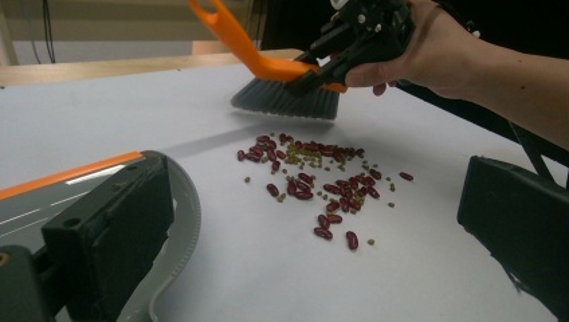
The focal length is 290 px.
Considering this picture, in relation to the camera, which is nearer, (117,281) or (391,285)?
(117,281)

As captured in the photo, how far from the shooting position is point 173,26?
146.3 centimetres

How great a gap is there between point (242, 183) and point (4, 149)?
19.2cm

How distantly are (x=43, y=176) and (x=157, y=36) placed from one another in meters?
1.45

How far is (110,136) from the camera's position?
27.7cm

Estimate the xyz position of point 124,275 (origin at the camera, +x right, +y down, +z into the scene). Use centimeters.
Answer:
(-3.8, 2.7, 6.8)

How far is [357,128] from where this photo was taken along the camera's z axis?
1.366 feet

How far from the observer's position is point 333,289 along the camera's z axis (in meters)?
0.20

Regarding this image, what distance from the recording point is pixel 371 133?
413 millimetres

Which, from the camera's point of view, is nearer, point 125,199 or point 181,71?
point 125,199

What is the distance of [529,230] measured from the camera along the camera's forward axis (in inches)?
2.67

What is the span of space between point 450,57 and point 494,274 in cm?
19.7

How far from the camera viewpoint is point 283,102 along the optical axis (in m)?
0.38

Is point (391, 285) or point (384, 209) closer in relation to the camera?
point (391, 285)

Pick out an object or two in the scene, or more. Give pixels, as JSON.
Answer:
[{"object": "brush", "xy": [285, 97]}]

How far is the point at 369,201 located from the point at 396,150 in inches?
5.19

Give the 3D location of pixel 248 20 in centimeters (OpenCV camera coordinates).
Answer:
(-20.9, -82.3, 170.1)

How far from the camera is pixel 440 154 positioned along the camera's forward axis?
409mm
